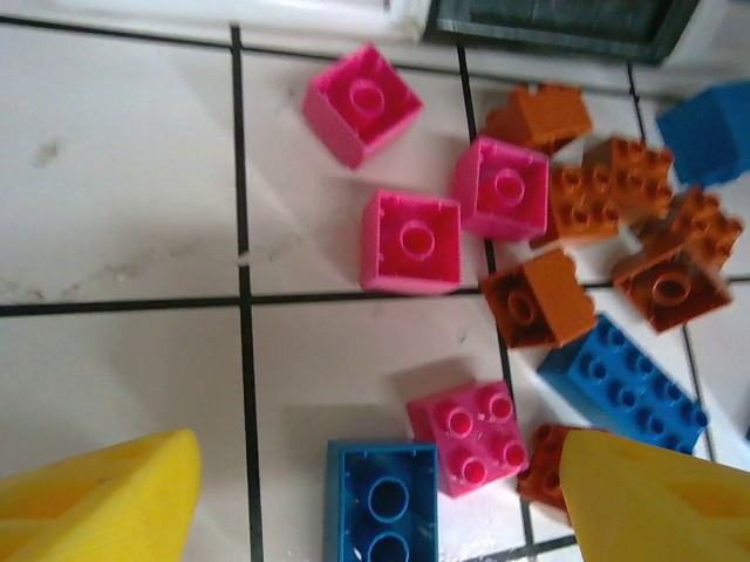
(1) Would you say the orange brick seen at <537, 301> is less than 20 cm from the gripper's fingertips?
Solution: yes
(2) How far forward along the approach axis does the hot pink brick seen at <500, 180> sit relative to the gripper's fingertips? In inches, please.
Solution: That'd be 4.3 in.
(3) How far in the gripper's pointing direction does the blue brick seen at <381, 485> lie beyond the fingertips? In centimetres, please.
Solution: Around 3.4 cm forward.
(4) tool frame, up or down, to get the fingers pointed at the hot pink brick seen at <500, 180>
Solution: Move the gripper up.
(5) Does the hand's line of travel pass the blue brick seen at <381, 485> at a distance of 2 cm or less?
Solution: no
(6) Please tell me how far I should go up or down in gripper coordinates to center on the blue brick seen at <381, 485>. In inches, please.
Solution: You'd move 2.0 in down.
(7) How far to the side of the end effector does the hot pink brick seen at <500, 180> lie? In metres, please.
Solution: Estimate: 0.048 m right.
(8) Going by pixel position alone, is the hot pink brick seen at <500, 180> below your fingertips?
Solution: No.
